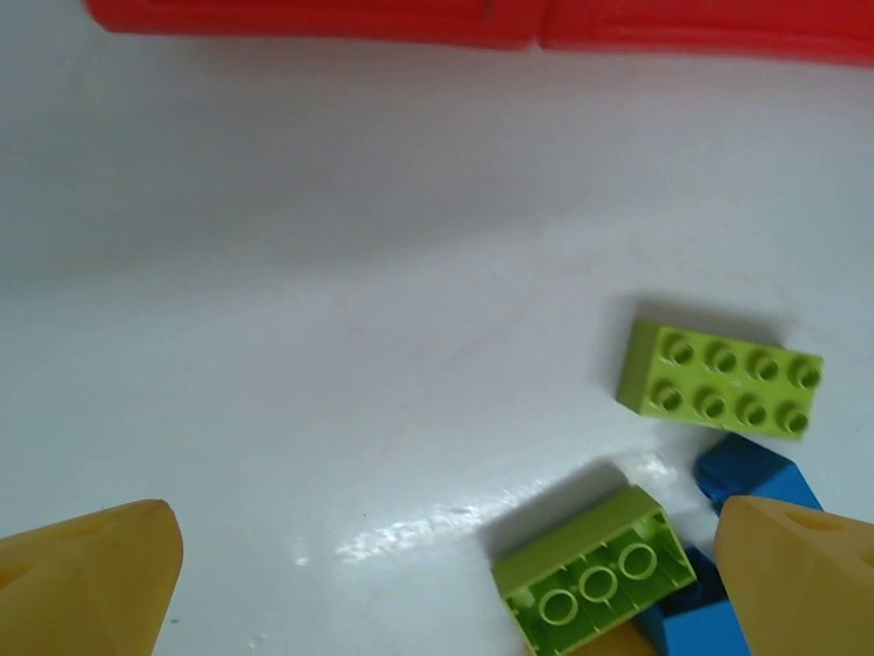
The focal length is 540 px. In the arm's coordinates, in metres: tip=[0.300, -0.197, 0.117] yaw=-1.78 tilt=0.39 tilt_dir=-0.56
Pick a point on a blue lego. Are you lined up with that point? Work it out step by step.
Blue lego: pixel (739, 465)
Spot straight below the gripper: (406, 402)
Gap right in the image: about 0.118 m
Gap up in the image: about -0.024 m
Image right, in the arm's axes = (cos(yaw), sin(yaw)) = (cos(-1.78), sin(-1.78)) = (-0.208, -0.978)
Image up, in the arm's axes = (-sin(yaw), cos(yaw)) = (0.978, -0.208)
Move = gap right * image right + gap up * image up = 0.118 * (-0.208, -0.978) + (-0.024) * (0.978, -0.208) = (-0.048, -0.110) m
New position = tip + move = (0.300, -0.197) + (-0.048, -0.110) = (0.252, -0.307) m
Distance to move = sqrt((-0.048)^2 + (-0.110)^2) = 0.120 m
Lined up (within 0.02 m)? 0.120 >= 0.02, so no
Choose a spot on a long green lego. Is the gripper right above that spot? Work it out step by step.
Long green lego: pixel (598, 570)
Spot straight below the gripper: (406, 402)
Gap right in the image: about 0.066 m
Gap up in the image: about -0.060 m
Image right, in the arm's axes = (cos(yaw), sin(yaw)) = (cos(-1.78), sin(-1.78)) = (-0.208, -0.978)
Image up, in the arm's axes = (-sin(yaw), cos(yaw)) = (0.978, -0.208)
Move = gap right * image right + gap up * image up = 0.066 * (-0.208, -0.978) + (-0.060) * (0.978, -0.208) = (-0.072, -0.052) m
New position = tip + move = (0.300, -0.197) + (-0.072, -0.052) = (0.228, -0.249) m
Distance to move = sqrt((-0.072)^2 + (-0.052)^2) = 0.089 m
Lined up (within 0.02 m)? 0.089 >= 0.02, so no
